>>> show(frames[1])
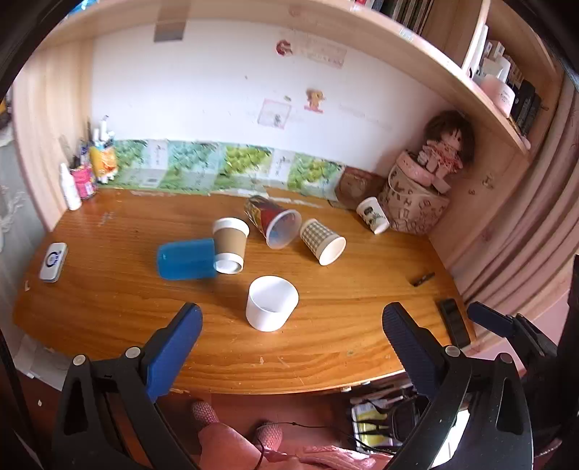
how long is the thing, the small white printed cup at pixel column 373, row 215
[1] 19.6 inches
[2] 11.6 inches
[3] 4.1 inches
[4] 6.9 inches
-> 3
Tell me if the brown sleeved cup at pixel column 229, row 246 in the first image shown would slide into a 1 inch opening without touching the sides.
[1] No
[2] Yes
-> 1
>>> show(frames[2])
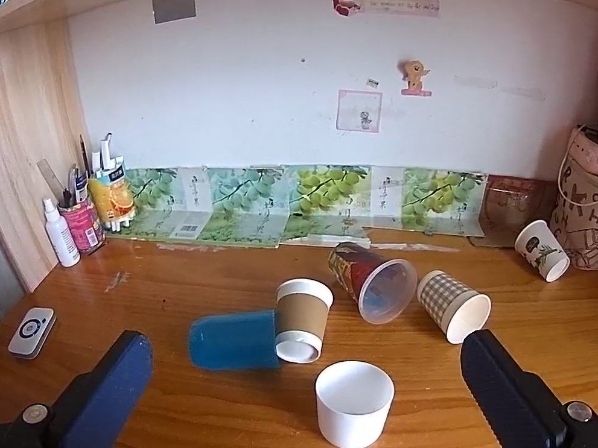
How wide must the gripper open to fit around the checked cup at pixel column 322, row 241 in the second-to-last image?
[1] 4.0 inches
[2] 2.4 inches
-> 2
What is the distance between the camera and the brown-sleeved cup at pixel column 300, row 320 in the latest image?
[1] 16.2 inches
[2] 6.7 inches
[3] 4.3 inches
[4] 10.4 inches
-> 1
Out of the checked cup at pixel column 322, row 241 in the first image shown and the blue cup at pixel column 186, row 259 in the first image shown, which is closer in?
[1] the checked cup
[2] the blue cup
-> 2
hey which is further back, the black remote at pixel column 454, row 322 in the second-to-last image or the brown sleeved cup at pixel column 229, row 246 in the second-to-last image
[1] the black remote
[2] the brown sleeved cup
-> 1
